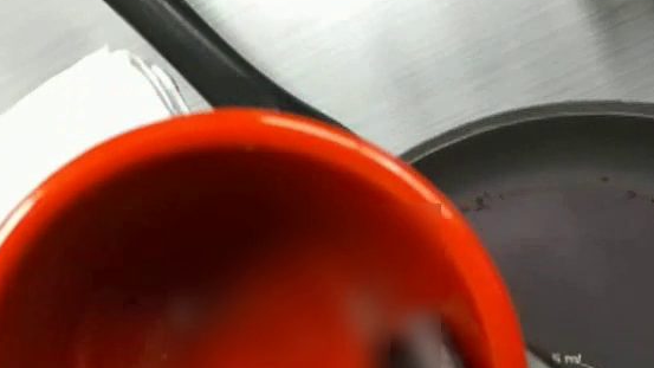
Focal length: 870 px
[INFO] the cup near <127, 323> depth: 19.8 cm
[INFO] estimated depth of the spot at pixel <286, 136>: 14.5 cm
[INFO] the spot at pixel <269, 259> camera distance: 20.0 cm
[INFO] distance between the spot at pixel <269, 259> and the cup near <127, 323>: 3.6 cm
